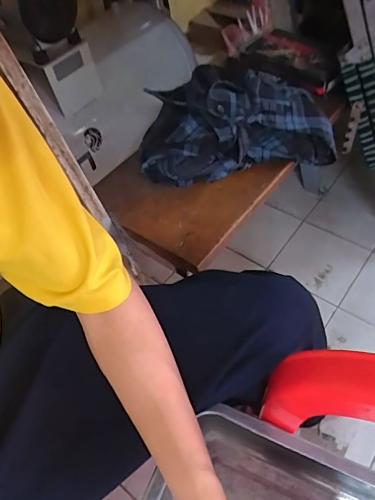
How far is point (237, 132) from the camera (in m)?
0.595
